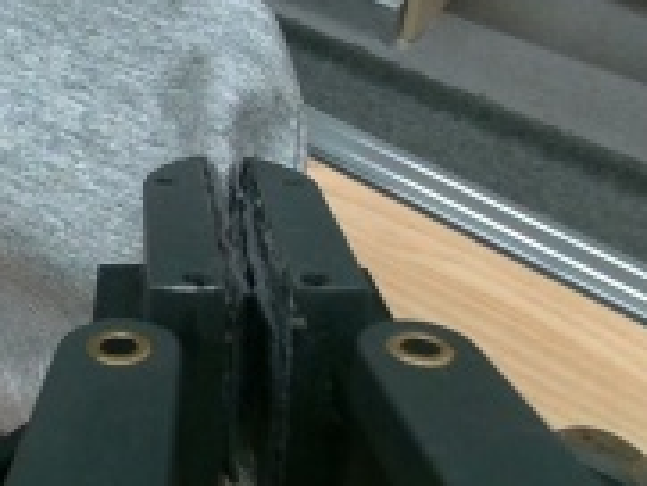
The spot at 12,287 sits 128 millimetres from the camera.
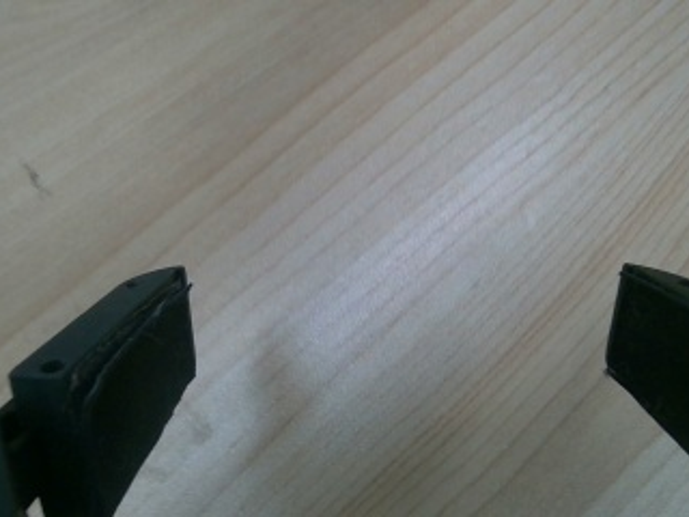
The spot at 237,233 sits 145 millimetres from the camera.
